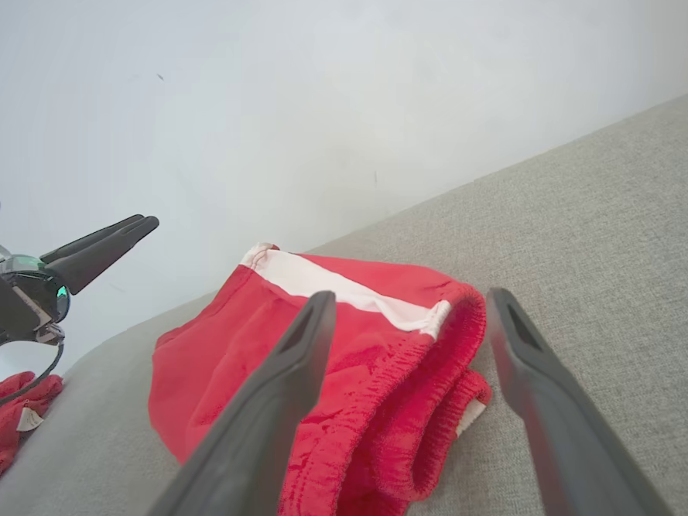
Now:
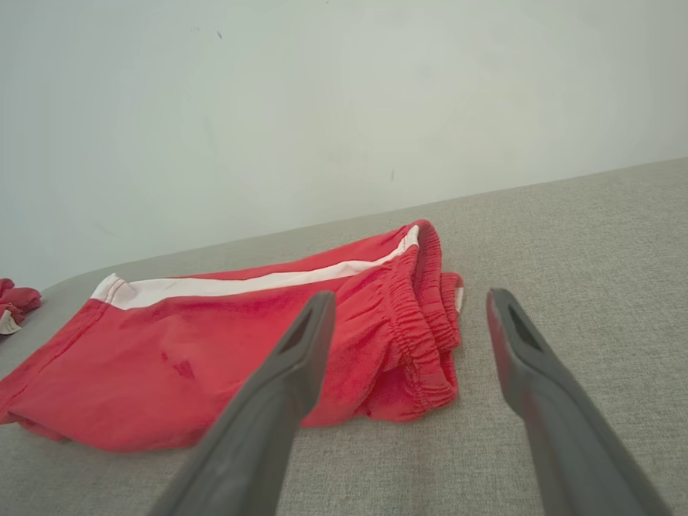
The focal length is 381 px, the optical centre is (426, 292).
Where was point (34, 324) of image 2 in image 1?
[53, 414]
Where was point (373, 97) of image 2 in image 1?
[330, 101]
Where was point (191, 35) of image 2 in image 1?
[133, 84]
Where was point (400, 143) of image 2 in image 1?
[372, 143]
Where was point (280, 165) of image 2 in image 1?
[258, 194]
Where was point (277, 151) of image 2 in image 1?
[251, 180]
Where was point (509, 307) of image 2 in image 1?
on the gripper
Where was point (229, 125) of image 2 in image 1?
[197, 166]
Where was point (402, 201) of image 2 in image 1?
[391, 203]
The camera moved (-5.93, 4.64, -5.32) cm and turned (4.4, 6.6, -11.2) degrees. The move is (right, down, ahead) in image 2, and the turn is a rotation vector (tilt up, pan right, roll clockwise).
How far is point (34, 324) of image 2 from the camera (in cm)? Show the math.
In image 1: (53, 414)
Lens distortion: too large to triangulate
Estimated depth ≈ 42.6 cm
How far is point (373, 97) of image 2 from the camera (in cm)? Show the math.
In image 1: (330, 101)
Lens distortion: small
With the camera's turn undone = (330, 101) rotated by (-4.4, -6.6, 11.2) degrees = (323, 112)
Parallax in x = 323 − 373 = -50 px
Pixels from centre = 323 − 426 = -103 px
Depth = (focal length × move right − pixels from centre × move ahead) ÷ parallax = (381 × (-5.93) − (-103) × (-5.32)) ÷ (-50) = (-2259.33 − 547.96) ÷ (-50) = -2807.29 ÷ (-50) = 56.1 cm
